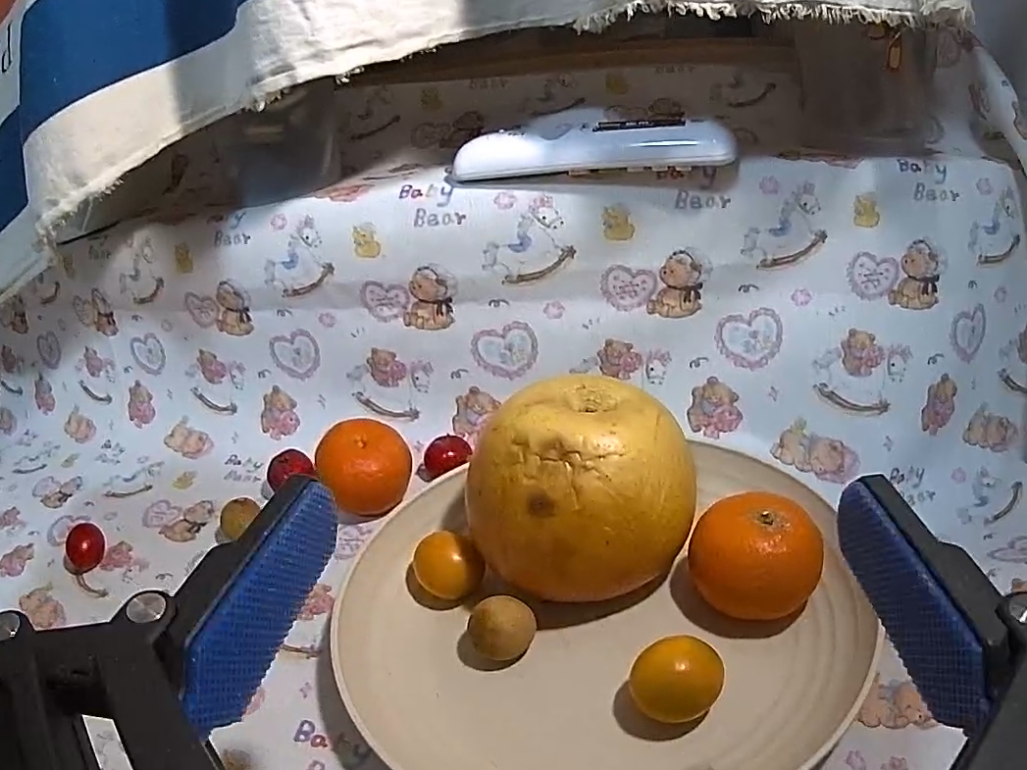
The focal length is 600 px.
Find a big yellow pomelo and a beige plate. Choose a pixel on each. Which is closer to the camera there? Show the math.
Big yellow pomelo: pixel (579, 485), depth ~ 18.5 cm
Beige plate: pixel (490, 750), depth ~ 14.8 cm
Depths: 14.8 < 18.5
Answer: beige plate
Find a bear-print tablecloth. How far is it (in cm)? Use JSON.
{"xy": [688, 270], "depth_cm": 30.2}
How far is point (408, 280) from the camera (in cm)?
30.7
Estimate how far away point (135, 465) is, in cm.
30.5
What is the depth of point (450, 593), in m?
0.205
